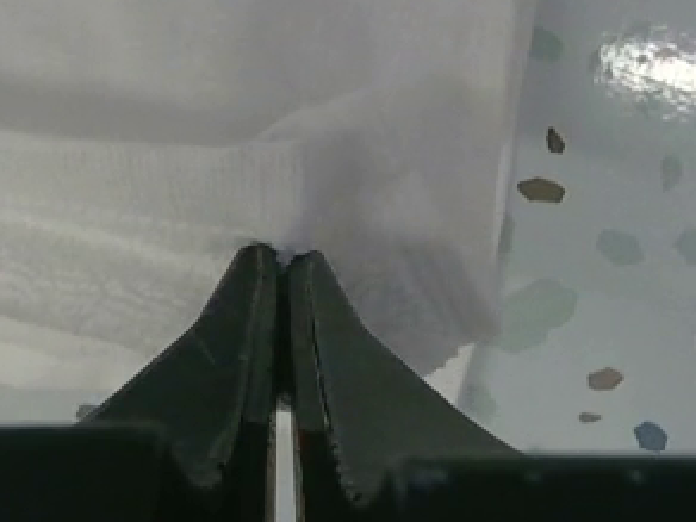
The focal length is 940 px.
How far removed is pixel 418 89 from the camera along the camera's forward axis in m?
0.20

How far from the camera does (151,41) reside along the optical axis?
0.20 m

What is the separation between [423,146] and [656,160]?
0.168ft

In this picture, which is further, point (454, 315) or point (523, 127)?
point (454, 315)

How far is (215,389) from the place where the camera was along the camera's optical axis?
90mm

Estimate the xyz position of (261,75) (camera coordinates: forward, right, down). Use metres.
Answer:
(0.202, -0.019, -0.041)

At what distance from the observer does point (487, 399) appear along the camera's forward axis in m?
0.25

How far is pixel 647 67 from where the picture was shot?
0.20m

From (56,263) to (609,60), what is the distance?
0.13m

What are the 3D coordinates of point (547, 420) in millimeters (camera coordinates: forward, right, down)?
(248, 50, 40)

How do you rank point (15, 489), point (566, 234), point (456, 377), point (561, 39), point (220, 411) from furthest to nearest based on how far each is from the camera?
point (456, 377) > point (566, 234) > point (561, 39) > point (220, 411) > point (15, 489)

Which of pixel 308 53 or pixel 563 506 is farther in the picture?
pixel 308 53

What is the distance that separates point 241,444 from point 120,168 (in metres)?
0.14

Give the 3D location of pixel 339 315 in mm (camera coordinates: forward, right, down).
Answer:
(114, -1, 6)

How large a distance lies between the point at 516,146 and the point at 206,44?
7.3 centimetres

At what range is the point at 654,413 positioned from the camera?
0.792ft

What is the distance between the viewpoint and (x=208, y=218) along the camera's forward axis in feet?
0.68

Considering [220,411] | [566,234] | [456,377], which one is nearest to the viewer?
[220,411]

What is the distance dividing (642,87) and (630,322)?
59 mm

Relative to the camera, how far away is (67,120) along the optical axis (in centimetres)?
21.1

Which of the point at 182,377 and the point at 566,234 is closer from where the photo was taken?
the point at 182,377

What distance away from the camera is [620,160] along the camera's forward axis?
0.21 m
